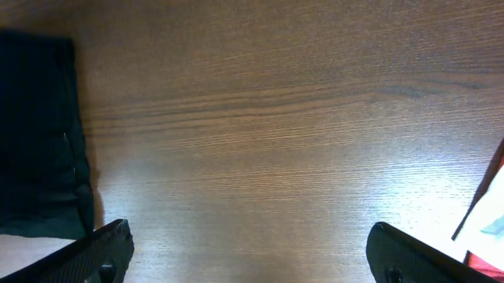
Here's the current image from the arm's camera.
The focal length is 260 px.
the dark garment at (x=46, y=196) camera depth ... 0.376 meters.
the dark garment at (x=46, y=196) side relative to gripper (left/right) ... Left.
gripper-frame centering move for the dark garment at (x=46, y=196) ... Left by 0.305 meters; down by 0.160 meters.
